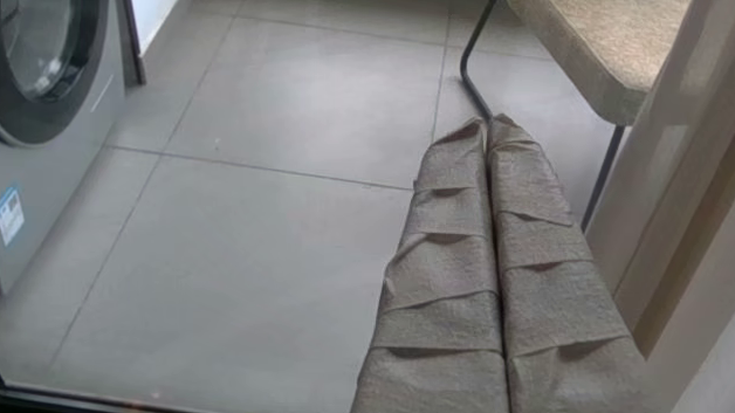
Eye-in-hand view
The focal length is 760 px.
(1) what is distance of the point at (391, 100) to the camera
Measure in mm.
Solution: 1780
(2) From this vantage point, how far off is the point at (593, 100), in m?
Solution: 1.31
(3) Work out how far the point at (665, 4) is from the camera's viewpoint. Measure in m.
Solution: 1.50
